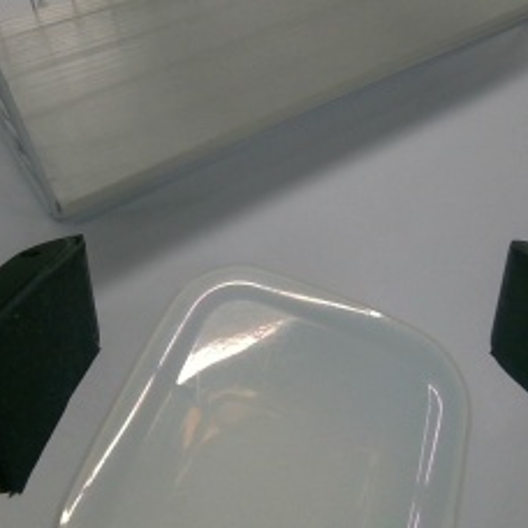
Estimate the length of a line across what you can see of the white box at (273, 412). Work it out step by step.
Actual size ≈ 16.6 cm
Edge pixels: (110, 412), (468, 412)
Size in pixels = 468 - 110 = 358 px
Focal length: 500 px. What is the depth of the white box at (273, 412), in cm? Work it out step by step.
Distance from the camera = focal length · actual size / size in pixels = 500 · 16.6 / 358 = 23.2 cm
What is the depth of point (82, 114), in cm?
28.8
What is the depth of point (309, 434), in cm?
22.5
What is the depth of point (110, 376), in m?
0.229
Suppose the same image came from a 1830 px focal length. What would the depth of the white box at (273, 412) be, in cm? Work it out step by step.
Distance from the camera = focal length · actual size / size in pixels = 1830 · 16.6 / 358 = 84.9 cm
